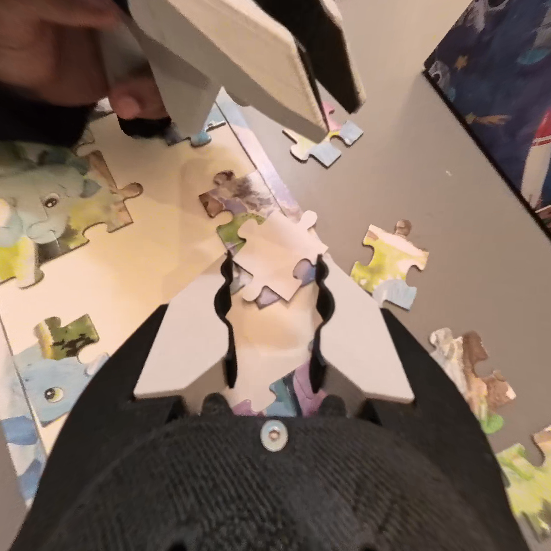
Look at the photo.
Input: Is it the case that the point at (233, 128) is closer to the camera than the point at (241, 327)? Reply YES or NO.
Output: NO
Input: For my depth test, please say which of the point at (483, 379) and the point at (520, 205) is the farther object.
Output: the point at (520, 205)
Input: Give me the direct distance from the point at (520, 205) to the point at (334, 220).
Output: 144 millimeters
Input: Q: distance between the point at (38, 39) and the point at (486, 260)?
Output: 282 millimeters
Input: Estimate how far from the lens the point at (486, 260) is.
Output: 165 millimeters
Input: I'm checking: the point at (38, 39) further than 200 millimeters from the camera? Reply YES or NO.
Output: NO
